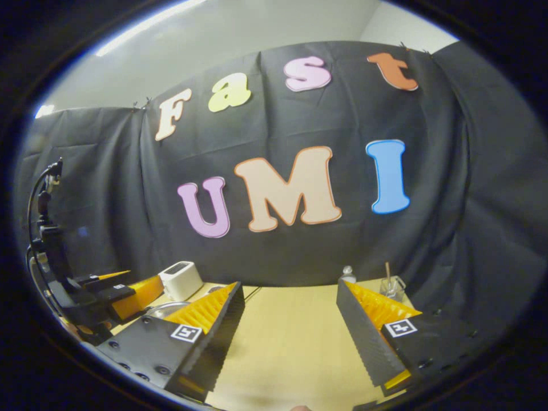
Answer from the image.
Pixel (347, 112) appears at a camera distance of 568 millimetres.
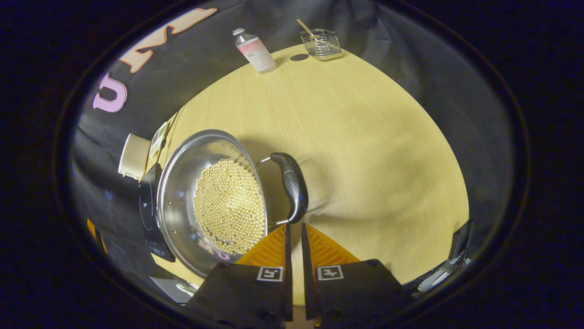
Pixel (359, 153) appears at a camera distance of 196 millimetres.
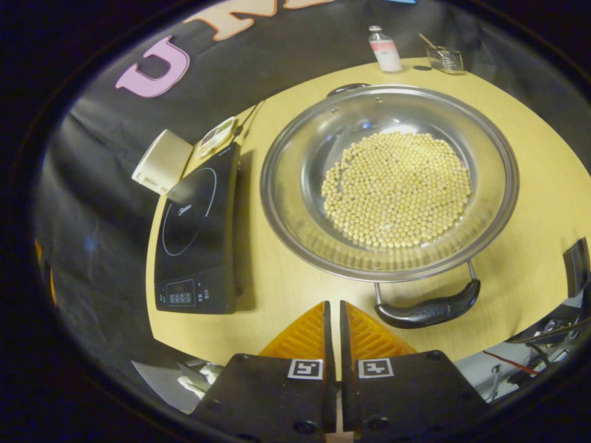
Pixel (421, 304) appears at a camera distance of 125 millimetres.
